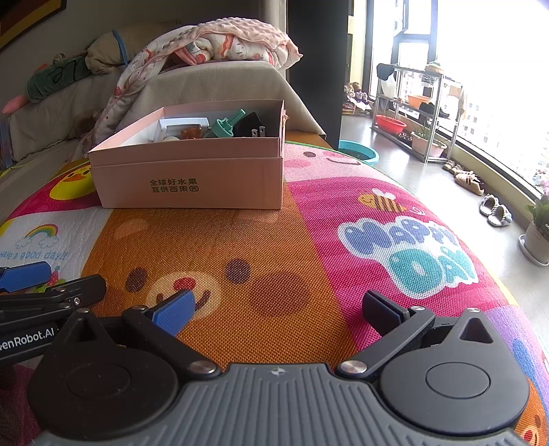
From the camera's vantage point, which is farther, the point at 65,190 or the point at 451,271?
the point at 65,190

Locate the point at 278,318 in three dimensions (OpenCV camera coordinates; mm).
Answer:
(0, 50, 144)

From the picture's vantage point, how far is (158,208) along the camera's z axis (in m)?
0.234

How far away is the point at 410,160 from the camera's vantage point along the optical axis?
181.2cm

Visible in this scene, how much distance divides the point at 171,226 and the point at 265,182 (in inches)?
3.57

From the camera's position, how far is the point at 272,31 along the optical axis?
42.6cm

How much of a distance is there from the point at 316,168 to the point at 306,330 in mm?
212

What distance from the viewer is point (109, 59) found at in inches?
27.30

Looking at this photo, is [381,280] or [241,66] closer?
[381,280]

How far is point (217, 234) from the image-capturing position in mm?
204

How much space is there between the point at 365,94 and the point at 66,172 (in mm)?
3441

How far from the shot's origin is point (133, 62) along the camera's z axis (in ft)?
1.342

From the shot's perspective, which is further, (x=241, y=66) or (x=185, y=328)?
(x=241, y=66)

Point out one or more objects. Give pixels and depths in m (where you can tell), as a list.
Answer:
- pale pink cardboard box (192, 182): 0.215 m
- white case (184, 126): 0.322 m
- cartoon play mat (309, 247): 0.192 m
- draped patterned blanket (220, 45): 0.391 m
- metal shelf rack (419, 113)
- teal basin (360, 154)

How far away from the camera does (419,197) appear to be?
137.1 cm

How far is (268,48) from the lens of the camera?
461mm

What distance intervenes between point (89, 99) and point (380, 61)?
314.2cm

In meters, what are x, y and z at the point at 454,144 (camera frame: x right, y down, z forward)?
(1.492, -0.738, 1.697)
